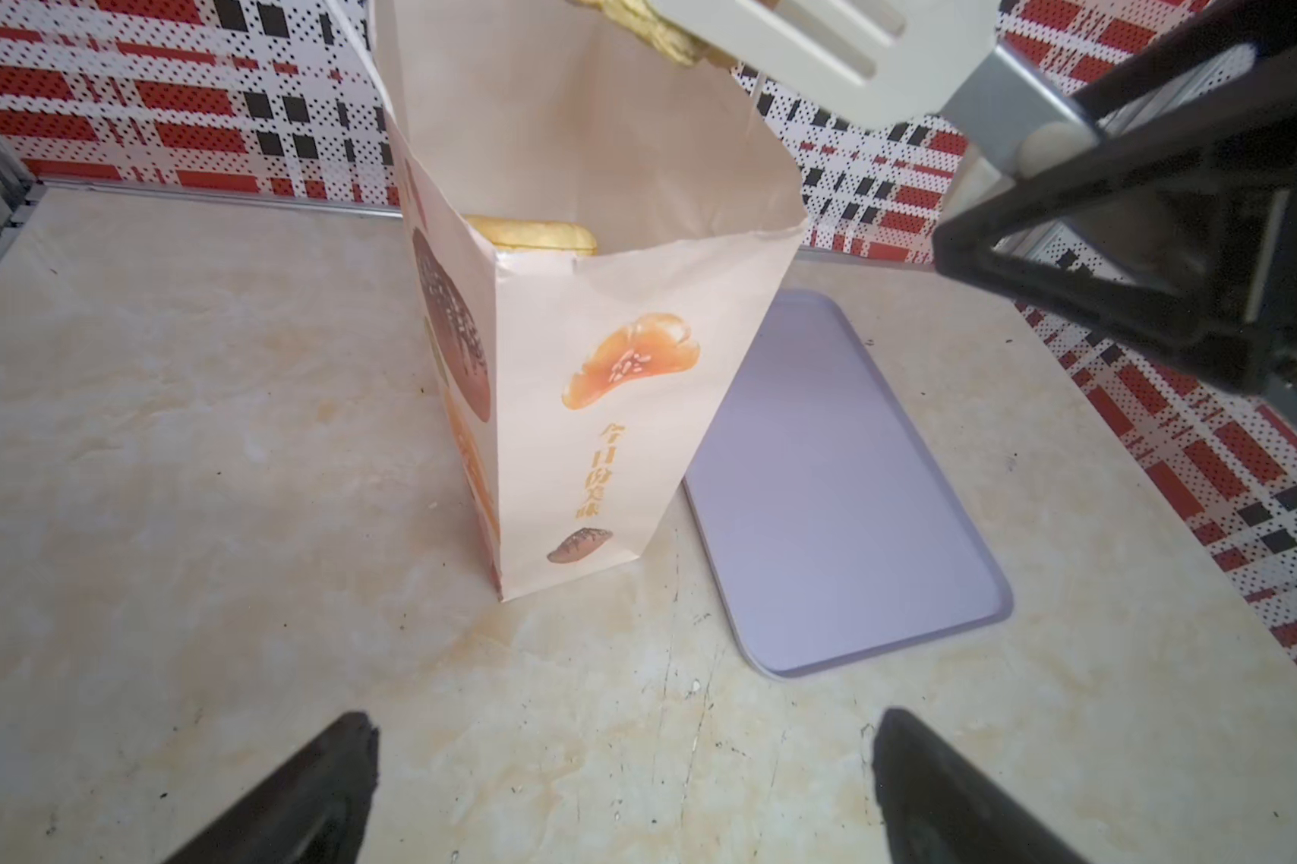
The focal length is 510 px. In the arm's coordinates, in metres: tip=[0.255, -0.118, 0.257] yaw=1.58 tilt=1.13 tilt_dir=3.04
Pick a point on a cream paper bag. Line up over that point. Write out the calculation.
Cream paper bag: at (545, 121)
Spot straight below the gripper: (523, 829)
Offset right in the image: about -0.037 m, ignoring height (the point only appears right of the landing spot because of the viewpoint)
Offset up in the image: about 0.327 m
Image right, in the arm's axes = (cos(yaw), sin(yaw)) = (cos(1.58), sin(1.58)) = (-0.009, 1.000)
Image up, in the arm's axes = (-sin(yaw), cos(yaw)) = (-1.000, -0.009)
Move = offset right * image right + offset up * image up = -0.037 * (-0.009, 1.000) + 0.327 * (-1.000, -0.009) = (-0.327, -0.040) m
New position = tip + move = (0.255, -0.118) + (-0.327, -0.040) = (-0.072, -0.158) m
Distance to move = sqrt((-0.327)^2 + (-0.040)^2) = 0.329 m
Already lined up (within 0.02 m)? 0.329 >= 0.02, so no
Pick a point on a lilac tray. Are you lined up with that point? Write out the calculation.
Lilac tray: at (853, 564)
Spot straight below the gripper: (523, 829)
Offset right in the image: about 0.254 m
Offset up in the image: about 0.170 m
Image right, in the arm's axes = (cos(yaw), sin(yaw)) = (cos(1.58), sin(1.58)) = (-0.009, 1.000)
Image up, in the arm's axes = (-sin(yaw), cos(yaw)) = (-1.000, -0.009)
Move = offset right * image right + offset up * image up = 0.254 * (-0.009, 1.000) + 0.170 * (-1.000, -0.009) = (-0.172, 0.252) m
New position = tip + move = (0.255, -0.118) + (-0.172, 0.252) = (0.083, 0.134) m
Distance to move = sqrt((-0.172)^2 + 0.252^2) = 0.305 m
Lined up (within 0.02 m)? 0.305 >= 0.02, so no
